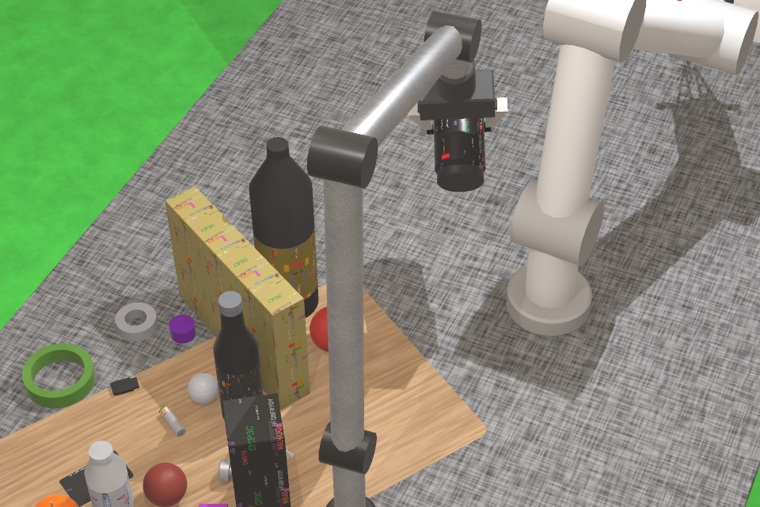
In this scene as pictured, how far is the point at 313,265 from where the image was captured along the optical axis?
211.6cm

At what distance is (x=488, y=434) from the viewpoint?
6.623 feet

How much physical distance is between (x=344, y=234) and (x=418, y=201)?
2.745 feet

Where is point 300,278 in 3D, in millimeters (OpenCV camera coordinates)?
(-114, 36, 2106)

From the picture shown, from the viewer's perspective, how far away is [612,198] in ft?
7.696

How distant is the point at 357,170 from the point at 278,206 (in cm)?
57.0

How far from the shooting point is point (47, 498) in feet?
6.172

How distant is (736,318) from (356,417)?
0.715m

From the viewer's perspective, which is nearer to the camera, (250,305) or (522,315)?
(250,305)

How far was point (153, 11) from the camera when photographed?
158.00 inches

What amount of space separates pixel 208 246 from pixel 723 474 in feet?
2.497

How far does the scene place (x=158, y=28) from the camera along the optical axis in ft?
12.995

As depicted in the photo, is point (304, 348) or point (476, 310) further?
point (476, 310)

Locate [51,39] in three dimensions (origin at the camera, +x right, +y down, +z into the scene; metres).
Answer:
(-0.883, -0.575, 3.930)

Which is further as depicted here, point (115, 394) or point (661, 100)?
point (661, 100)

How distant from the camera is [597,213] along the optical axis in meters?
2.032

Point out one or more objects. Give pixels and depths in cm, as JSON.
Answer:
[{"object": "battery", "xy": [172, 421], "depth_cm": 202.1}, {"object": "box", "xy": [248, 274], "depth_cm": 195.9}]

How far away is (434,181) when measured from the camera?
2.377 metres
